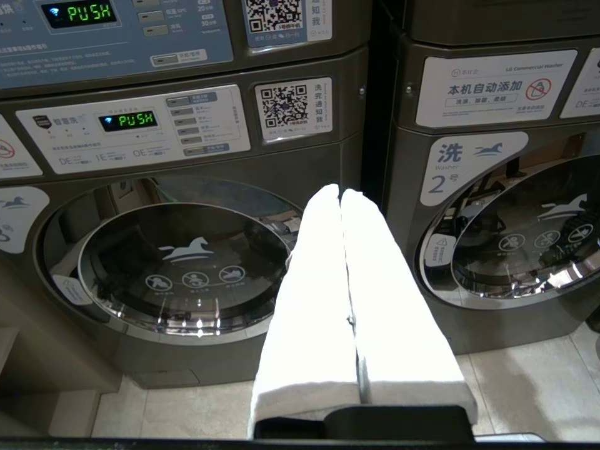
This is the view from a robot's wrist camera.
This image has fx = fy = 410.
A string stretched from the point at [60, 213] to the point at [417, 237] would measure 0.629 m.
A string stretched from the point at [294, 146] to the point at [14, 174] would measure 0.400 m.
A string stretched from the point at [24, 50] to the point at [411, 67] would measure 0.462 m.
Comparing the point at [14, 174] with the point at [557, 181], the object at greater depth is the point at [557, 181].
